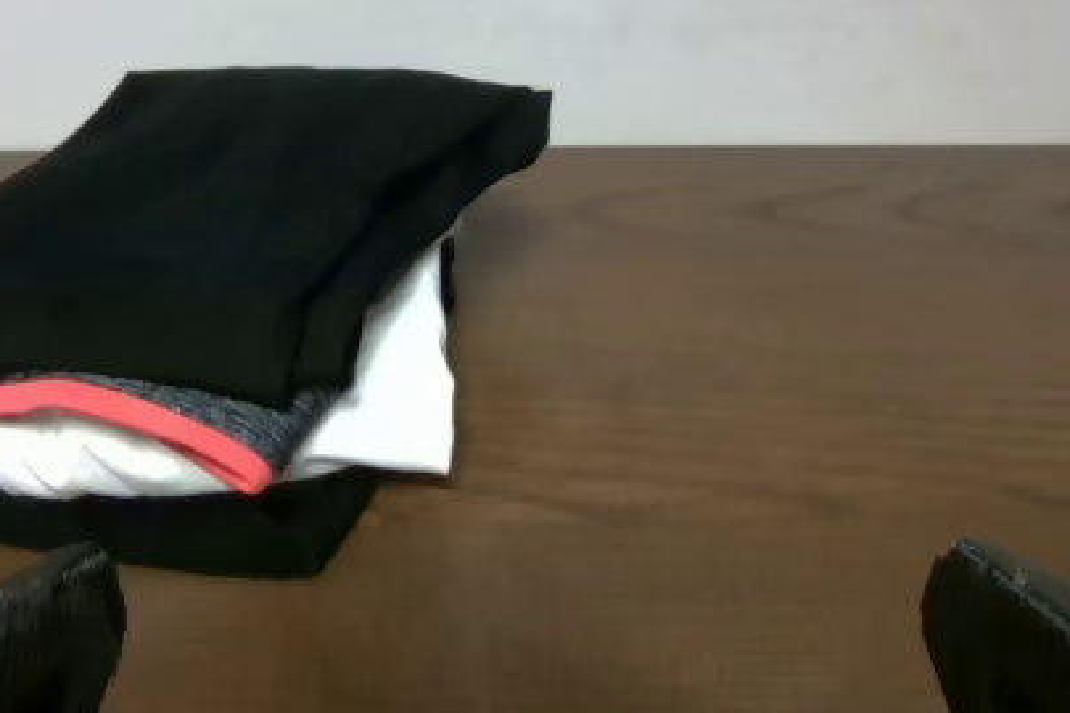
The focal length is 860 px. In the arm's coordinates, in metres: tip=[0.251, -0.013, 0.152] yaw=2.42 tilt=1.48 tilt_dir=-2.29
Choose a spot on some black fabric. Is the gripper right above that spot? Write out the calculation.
Black fabric: at (180, 257)
Spot straight below the gripper: below the image
Offset right in the image ≈ -0.119 m
Offset up in the image ≈ 0.191 m
Image right, in the arm's axes = (cos(yaw), sin(yaw)) = (cos(2.42), sin(2.42)) = (-0.751, 0.661)
Image up, in the arm's axes = (-sin(yaw), cos(yaw)) = (-0.661, -0.751)
Move = offset right · image right + offset up · image up = -0.119 · (-0.751, 0.661) + 0.191 · (-0.661, -0.751) = (-0.037, -0.222) m
New position = tip + move = (0.251, -0.013) + (-0.037, -0.222) = (0.214, -0.235) m
Length of the move = √((-0.037)² + (-0.222)²) = 0.225 m
Lined up (within 0.02 m)? 0.225 ≥ 0.02, so no
